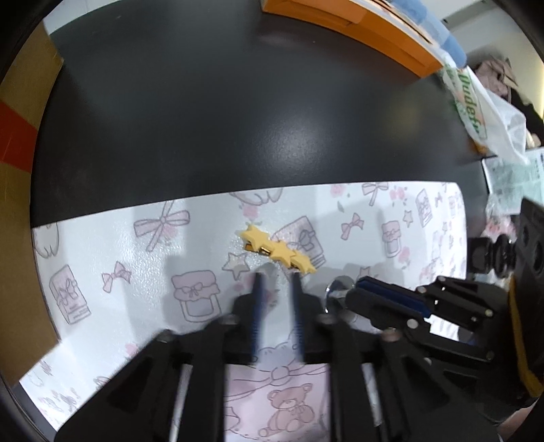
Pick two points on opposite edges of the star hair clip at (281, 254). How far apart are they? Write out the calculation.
Real size ~ 6.0 cm
Opposite edges: (240, 232), (313, 272)
Apparent size = sqrt((313 - 240)**2 + (272 - 232)**2) = 83 px
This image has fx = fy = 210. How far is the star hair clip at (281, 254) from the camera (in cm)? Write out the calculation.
Distance = focal length * real size / apparent size = 210 * 6.0 / 83 = 15.2 cm
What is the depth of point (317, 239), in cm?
16.3
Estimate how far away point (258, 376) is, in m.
0.14
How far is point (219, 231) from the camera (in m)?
0.14
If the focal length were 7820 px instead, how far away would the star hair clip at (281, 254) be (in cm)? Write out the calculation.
Distance = focal length * real size / apparent size = 7820 * 6.0 / 83 = 565.3 cm
